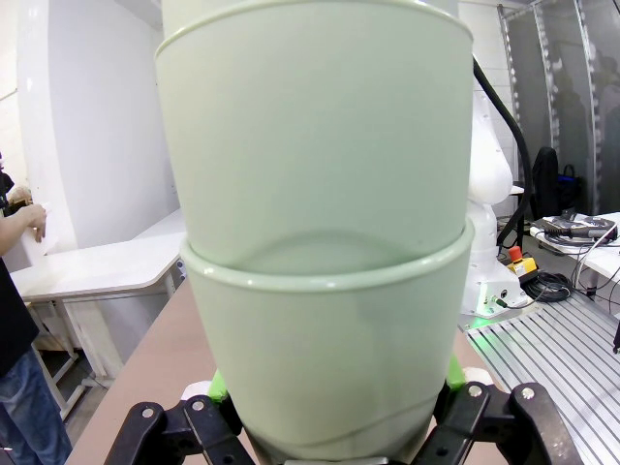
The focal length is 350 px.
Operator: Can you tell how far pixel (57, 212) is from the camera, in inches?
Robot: 62.4 in.
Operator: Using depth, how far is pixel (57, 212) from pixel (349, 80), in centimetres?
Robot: 209.1 cm.
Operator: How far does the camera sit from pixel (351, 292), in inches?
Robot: 2.6 in.
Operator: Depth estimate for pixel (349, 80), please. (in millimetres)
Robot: 55 mm.
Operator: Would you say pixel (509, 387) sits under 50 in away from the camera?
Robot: Yes.
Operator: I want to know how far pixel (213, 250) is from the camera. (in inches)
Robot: 2.9 in.
